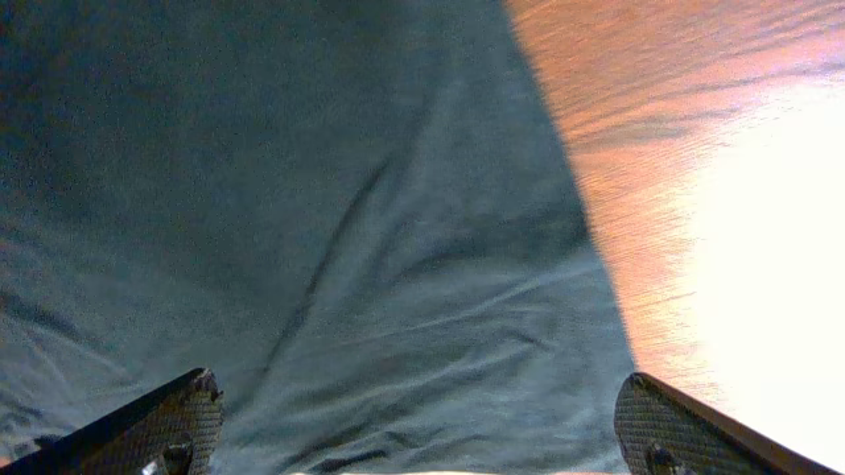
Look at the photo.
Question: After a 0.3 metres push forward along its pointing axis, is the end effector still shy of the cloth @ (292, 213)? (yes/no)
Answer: no

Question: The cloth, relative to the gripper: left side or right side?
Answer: left

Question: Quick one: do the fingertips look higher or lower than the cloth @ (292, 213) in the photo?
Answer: lower

